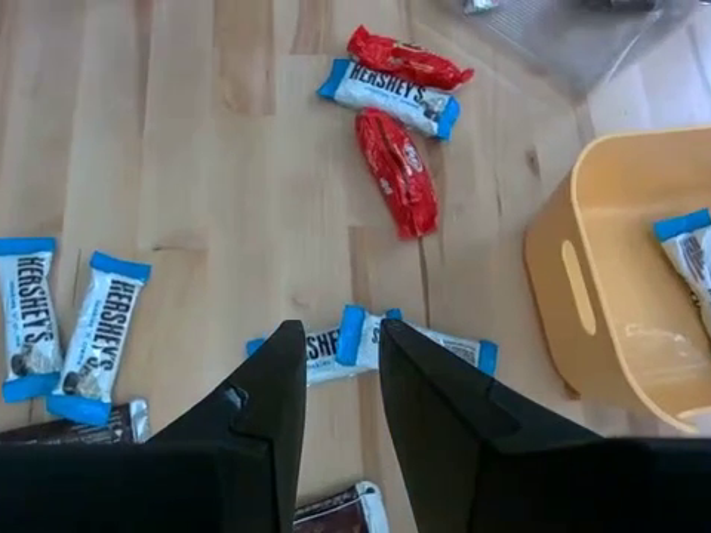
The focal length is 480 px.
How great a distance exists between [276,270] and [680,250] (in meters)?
0.243

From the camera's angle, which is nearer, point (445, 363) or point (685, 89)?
point (445, 363)

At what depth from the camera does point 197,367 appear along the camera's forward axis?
27.0cm

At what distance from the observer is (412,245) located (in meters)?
0.307

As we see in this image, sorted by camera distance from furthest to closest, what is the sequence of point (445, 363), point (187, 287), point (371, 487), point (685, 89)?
point (685, 89) → point (187, 287) → point (371, 487) → point (445, 363)

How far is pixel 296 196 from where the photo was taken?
0.305m

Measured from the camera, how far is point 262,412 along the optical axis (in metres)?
0.065

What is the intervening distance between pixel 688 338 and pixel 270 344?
1.015ft

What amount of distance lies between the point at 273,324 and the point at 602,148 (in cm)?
19.8

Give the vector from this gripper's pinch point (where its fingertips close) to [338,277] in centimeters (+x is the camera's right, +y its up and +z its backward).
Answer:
(-1.1, 1.1, -18.5)

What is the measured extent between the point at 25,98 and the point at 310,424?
0.279m

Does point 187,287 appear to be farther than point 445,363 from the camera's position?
Yes

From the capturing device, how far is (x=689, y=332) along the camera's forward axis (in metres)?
0.312

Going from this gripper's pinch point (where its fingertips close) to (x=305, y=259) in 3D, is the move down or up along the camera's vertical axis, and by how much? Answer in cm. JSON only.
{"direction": "up", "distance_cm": 2.2}

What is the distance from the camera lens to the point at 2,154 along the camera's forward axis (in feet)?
0.937

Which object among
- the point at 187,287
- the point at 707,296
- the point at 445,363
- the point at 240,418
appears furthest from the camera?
the point at 707,296

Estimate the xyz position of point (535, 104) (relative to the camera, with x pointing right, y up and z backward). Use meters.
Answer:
(0.124, 0.112, -0.347)

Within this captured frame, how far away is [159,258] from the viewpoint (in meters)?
0.283

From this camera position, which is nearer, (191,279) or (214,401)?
(214,401)

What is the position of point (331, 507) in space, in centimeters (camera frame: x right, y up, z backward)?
(-1.3, -12.6, -25.3)

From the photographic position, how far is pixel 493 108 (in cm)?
34.2

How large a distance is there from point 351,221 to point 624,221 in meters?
0.175

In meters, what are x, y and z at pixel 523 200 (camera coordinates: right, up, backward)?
(0.108, 0.043, -0.326)

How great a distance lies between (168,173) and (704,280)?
0.331 meters

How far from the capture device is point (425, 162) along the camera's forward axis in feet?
1.062

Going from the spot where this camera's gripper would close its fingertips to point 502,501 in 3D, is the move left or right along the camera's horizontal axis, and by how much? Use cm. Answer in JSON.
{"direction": "right", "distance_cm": 1.9}

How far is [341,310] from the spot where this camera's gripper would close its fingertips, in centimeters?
18.1
